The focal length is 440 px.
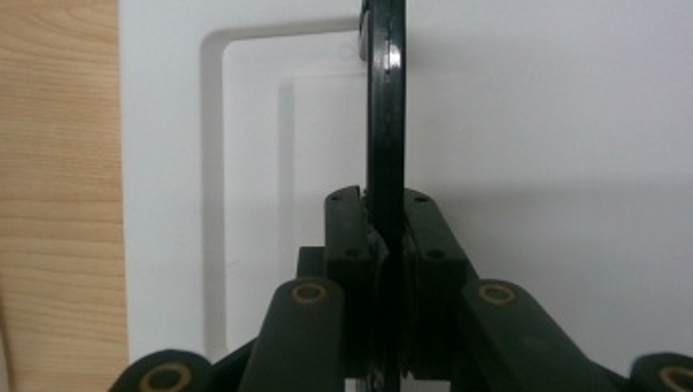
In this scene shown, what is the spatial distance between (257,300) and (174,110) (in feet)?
0.29

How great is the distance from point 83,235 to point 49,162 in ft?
0.15

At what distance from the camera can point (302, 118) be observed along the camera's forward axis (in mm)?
177

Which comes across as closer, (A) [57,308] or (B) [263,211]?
(B) [263,211]

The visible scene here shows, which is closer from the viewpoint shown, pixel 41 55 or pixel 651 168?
pixel 651 168

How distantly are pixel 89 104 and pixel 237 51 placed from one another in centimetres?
10.4

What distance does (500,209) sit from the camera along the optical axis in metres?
0.16

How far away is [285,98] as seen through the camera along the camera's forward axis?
0.18 metres

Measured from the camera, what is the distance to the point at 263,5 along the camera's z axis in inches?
6.83

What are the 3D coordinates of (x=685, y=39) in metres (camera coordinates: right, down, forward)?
(0.104, -0.048, 0.135)

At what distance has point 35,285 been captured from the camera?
0.811 feet

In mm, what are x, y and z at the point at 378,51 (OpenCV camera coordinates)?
(6, -27, 82)

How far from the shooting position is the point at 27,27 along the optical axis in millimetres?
237

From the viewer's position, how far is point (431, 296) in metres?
0.08

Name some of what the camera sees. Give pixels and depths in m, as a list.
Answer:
- white lid [566, 158]: 0.151 m

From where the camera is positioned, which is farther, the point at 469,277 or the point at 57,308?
the point at 57,308

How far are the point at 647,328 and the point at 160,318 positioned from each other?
188 millimetres

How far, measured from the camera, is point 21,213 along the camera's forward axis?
247mm
